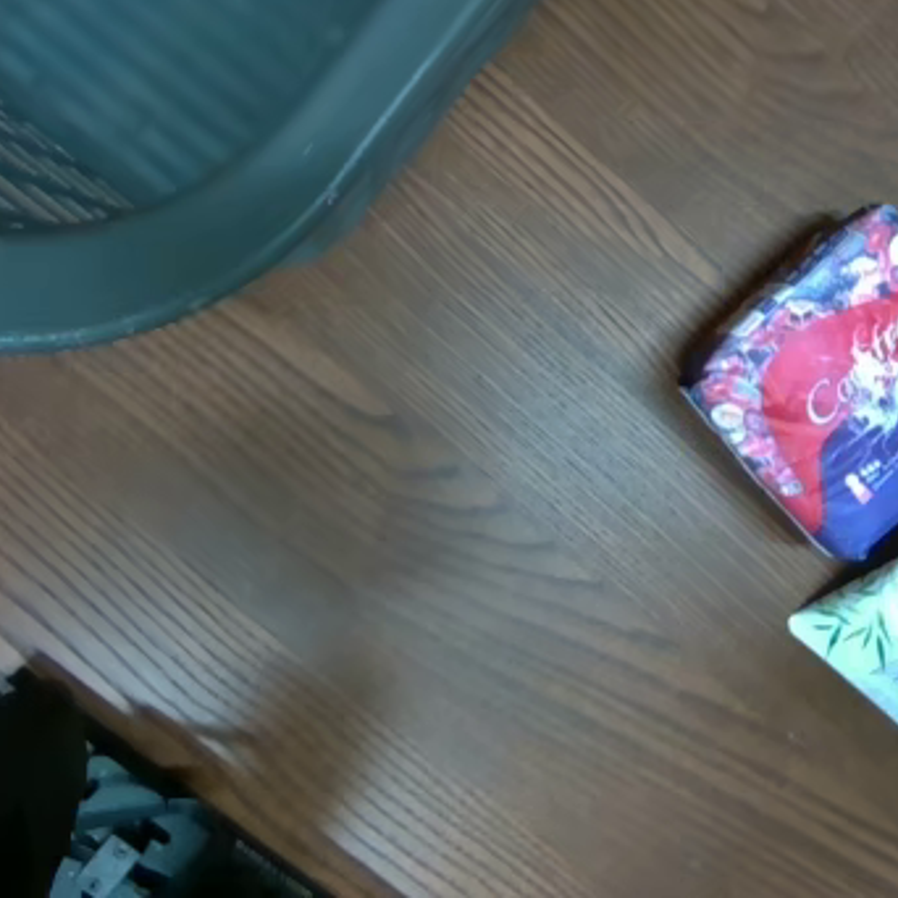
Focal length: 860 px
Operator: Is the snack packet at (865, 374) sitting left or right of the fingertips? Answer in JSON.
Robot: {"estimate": "right"}
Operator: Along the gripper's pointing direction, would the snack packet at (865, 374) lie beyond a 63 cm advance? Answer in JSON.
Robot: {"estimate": false}
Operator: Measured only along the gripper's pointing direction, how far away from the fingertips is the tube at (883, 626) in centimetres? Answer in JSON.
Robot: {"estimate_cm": 25.5}
